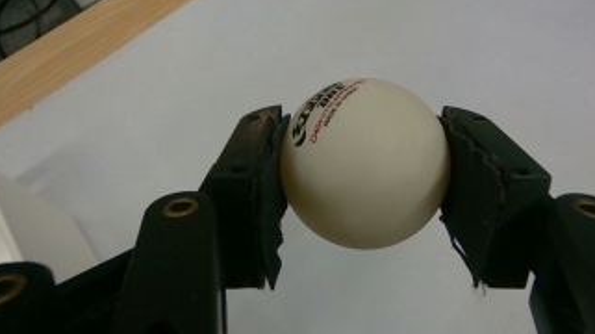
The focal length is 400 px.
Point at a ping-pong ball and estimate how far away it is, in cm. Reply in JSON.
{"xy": [364, 147], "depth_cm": 7.5}
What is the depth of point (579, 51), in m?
0.315
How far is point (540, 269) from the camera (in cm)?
6.5
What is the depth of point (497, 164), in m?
0.067
